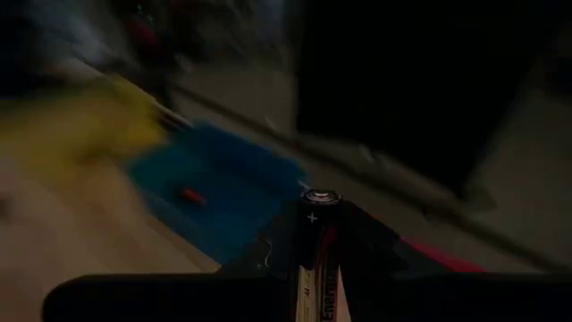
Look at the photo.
I'd like to know the distance between point (x=269, y=201) and the blue bin located at (x=215, y=191).
A. 11 centimeters
B. 7 centimeters
B. 7 centimeters
camera to point (x=269, y=201) longer than camera to point (x=268, y=88)?
A. Yes
B. No
B. No
Which of these two is further from the camera: the blue bin located at (x=215, y=191), the battery located at (x=319, y=234)?
A. the blue bin
B. the battery
A. the blue bin
Work out how far the battery located at (x=319, y=234) is from point (x=172, y=40).
A. 311 centimeters
B. 144 centimeters
A. 311 centimeters
Let me check the distance from point (x=192, y=246) to point (x=521, y=156).
A. 365 centimeters
B. 217 centimeters
C. 612 centimeters
D. 1028 centimeters
B. 217 centimeters
I want to know how far point (x=521, y=156) is from the camera.
A. 108 centimeters
B. 181 centimeters
B. 181 centimeters
camera to point (x=172, y=40) distance pls
A. 153 centimeters
B. 493 centimeters
C. 274 centimeters
D. 887 centimeters
C. 274 centimeters
